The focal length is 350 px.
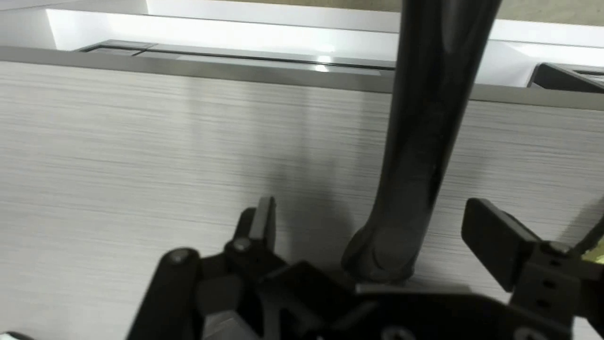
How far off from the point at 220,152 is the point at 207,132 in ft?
0.050

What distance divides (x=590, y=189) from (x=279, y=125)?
20.0 cm

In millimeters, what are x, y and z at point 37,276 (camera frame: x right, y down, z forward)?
(-233, 94, 305)

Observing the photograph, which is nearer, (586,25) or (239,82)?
(239,82)

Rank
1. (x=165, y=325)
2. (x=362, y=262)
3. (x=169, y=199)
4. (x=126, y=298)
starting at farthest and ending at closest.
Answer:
1. (x=126, y=298)
2. (x=169, y=199)
3. (x=362, y=262)
4. (x=165, y=325)

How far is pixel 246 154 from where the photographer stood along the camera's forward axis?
0.228m

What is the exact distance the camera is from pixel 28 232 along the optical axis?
0.918ft

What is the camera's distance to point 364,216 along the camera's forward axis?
9.57 inches

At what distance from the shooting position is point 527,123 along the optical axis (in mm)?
202

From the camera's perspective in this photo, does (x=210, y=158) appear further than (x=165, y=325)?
Yes

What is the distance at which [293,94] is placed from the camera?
20.6cm

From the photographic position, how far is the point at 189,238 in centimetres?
26.8

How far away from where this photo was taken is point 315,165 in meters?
0.227

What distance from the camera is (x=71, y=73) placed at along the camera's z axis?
211 millimetres

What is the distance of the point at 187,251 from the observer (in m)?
0.108

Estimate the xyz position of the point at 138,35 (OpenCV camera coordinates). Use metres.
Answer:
(-0.287, -0.237, 0.611)

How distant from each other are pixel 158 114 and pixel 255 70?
0.068 metres

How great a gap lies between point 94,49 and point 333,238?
0.517 m

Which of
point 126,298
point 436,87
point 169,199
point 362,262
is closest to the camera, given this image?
point 436,87

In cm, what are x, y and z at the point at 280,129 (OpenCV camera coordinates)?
(-1.3, -2.5, 21.8)

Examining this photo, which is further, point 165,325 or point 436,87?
point 436,87

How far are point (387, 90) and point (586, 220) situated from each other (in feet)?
0.529

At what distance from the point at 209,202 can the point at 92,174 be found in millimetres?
86
